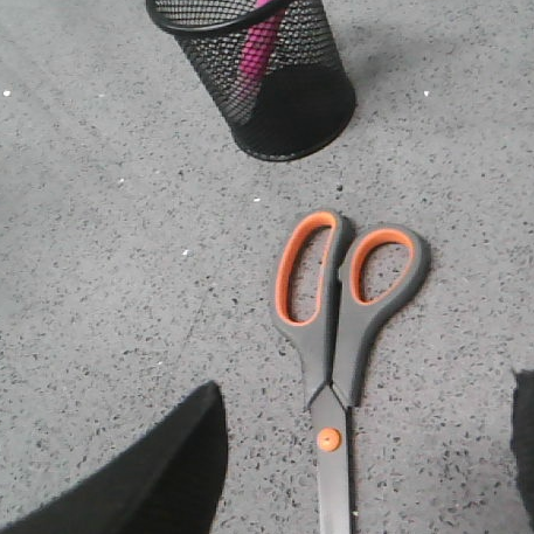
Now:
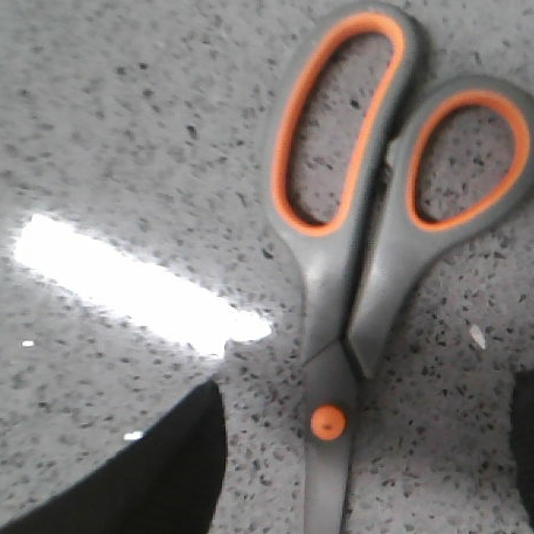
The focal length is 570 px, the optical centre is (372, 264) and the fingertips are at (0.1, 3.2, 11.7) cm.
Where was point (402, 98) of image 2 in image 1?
[342, 248]
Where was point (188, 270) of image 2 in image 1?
[236, 375]
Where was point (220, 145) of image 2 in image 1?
[250, 303]
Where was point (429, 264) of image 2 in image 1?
[376, 327]
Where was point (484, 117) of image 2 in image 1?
[393, 248]
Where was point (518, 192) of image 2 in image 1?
[420, 276]
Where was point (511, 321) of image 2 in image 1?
[438, 352]
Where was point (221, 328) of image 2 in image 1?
[257, 405]
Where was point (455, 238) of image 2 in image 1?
[386, 304]
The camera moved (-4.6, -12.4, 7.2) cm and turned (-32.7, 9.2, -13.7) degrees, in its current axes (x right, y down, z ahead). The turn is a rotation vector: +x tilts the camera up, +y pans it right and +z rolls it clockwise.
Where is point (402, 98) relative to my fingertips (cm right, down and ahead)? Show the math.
In image 1: (342, 248)
Lens distortion: small
Without the rotation = (342, 248) rotated by (32.7, -9.2, 13.7) degrees = (282, -149)
Disparity in y = -149 - 98 = -247 px
Pixels from centre = -149 - 264 = -413 px
Depth = (focal length * move down - pixels from centre * move ahead) / disparity = (570 * (-12.4) - (-413) * 7.2) / (-247) = (-7068 - (-2973.6)) / (-247) = -4094.4 / (-247) = 16.6 cm
Right of the camera = (x - centre x) * depth / focal length = (402 - 372) * 16.6 / 570 = 0.9 cm
Down from the camera = (y - centre y) * depth / focal length = (98 - 264) * 16.6 / 570 = -4.8 cm
From the fingertips = (right, down, depth) - fingertips = (0.9, -4.8, 16.6) - (0.1, 3.2, 11.7) = (0.8, -8.0, 4.9) cm
Between the fingers? no
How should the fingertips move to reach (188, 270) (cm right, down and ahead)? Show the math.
In image 1: (236, 375)
Lens distortion: small
Without the rotation = (236, 375) rotated by (32.7, -9.2, 13.7) degrees = (135, -18)
Disparity in y = -18 - 270 = -288 px
Pixels from centre = -18 - 264 = -282 px
Depth = (focal length * move down - pixels from centre * move ahead) / disparity = (570 * (-12.4) - (-282) * 7.2) / (-288) = (-7068 - (-2030.4)) / (-288) = -5037.6 / (-288) = 17.5 cm
Right of the camera = (x - centre x) * depth / focal length = (188 - 372) * 17.5 / 570 = -5.6 cm
Down from the camera = (y - centre y) * depth / focal length = (270 - 264) * 17.5 / 570 = 0.2 cm
From the fingertips = (right, down, depth) - fingertips = (-5.6, 0.2, 17.5) - (0.1, 3.2, 11.7) = (-5.7, -3.0, 5.8) cm
Between the fingers? no
